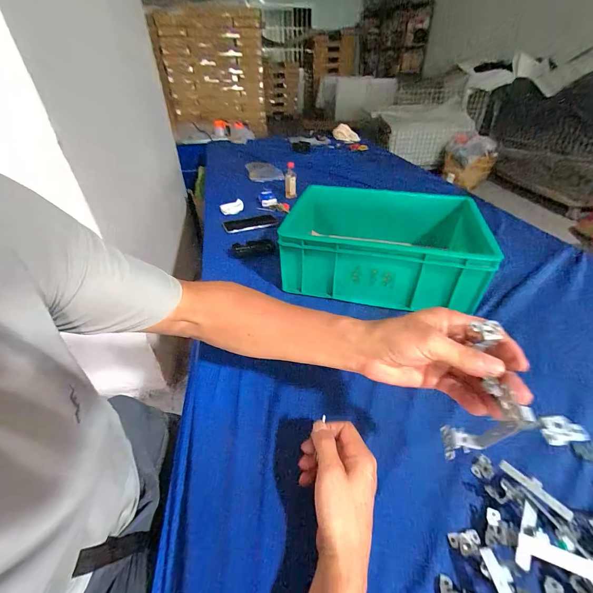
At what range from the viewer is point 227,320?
362 millimetres

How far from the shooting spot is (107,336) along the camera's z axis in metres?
1.064

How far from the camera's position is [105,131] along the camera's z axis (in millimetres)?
1204

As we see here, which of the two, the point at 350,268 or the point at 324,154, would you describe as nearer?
the point at 350,268

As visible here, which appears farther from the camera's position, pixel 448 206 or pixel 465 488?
pixel 448 206

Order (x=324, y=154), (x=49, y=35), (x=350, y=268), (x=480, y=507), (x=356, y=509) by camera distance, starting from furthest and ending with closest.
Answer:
(x=324, y=154), (x=49, y=35), (x=350, y=268), (x=480, y=507), (x=356, y=509)

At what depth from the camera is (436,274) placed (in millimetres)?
549

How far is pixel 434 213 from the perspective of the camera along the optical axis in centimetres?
73.7

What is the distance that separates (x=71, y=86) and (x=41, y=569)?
4.739 feet

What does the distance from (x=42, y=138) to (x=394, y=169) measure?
142.9 centimetres

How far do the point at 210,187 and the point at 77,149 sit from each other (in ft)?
1.749

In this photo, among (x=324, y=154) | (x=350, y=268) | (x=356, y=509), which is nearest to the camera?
(x=356, y=509)

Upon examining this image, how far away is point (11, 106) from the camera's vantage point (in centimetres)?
59.0

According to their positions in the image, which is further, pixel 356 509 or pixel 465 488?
pixel 465 488

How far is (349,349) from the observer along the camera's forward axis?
0.308 m

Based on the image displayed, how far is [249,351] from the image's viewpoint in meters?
0.376

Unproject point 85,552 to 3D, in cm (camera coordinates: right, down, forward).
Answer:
(-23.8, 28.9, 33.7)

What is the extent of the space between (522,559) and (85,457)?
42.3cm

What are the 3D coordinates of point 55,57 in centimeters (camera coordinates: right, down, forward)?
(-82.6, -82.1, 102.4)

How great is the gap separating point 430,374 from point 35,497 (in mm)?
342

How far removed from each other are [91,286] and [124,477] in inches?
12.31

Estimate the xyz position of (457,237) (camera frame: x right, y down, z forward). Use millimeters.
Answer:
(394, -144, 731)

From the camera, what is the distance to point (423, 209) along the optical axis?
73.6cm
